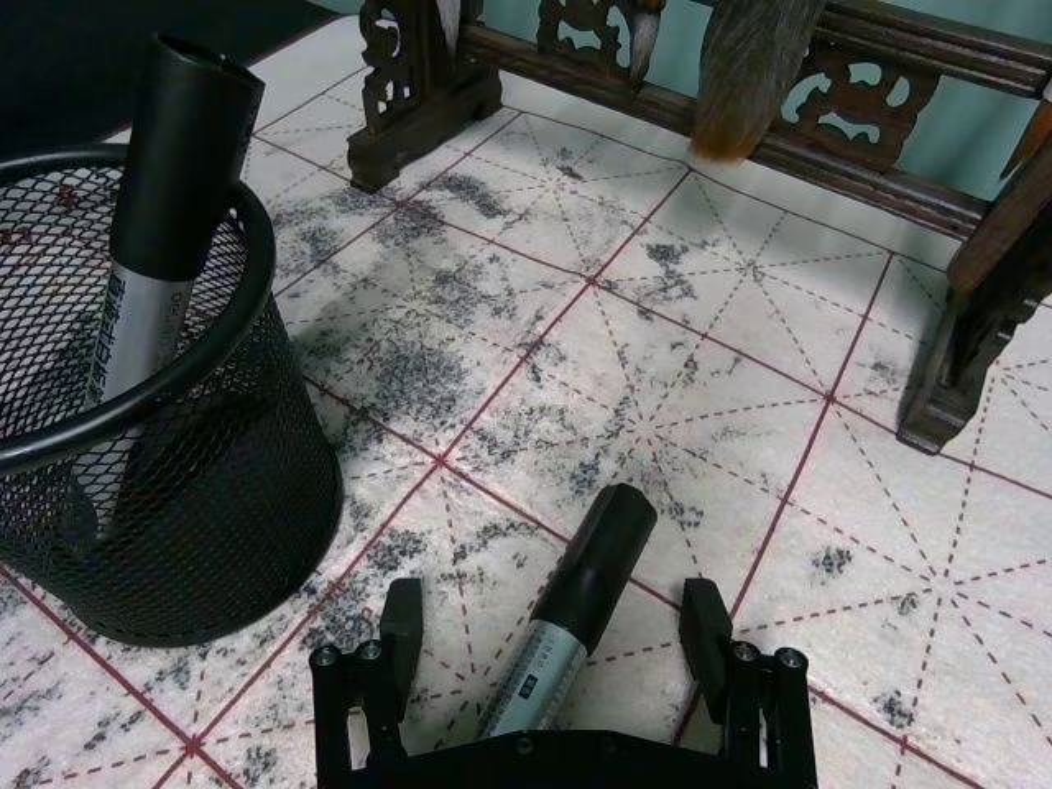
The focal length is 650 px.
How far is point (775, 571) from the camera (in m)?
0.190
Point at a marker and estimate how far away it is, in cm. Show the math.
Position in the image: (571, 615)
Edges: (538, 603), (602, 634)
Apparent size = sqrt((602 - 538)^2 + (634 - 603)^2) = 71 px
Actual size ≈ 1.8 cm
Depth = focal length * actual size / apparent size = 650 * 1.8 / 71 = 16.5 cm
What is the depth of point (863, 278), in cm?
27.2
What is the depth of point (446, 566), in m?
0.189
